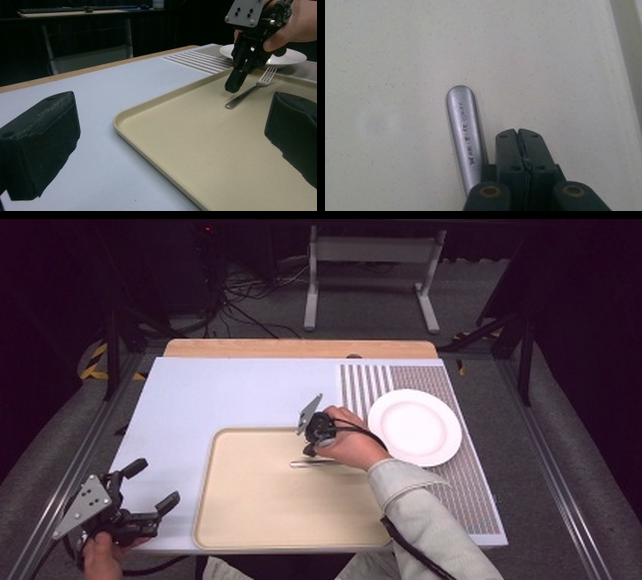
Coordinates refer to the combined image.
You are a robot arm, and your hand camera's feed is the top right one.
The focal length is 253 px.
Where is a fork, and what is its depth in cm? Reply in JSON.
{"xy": [467, 137], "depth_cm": 12.3}
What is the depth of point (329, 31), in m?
0.13
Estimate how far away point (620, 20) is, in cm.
13.0
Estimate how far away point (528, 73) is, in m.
0.13
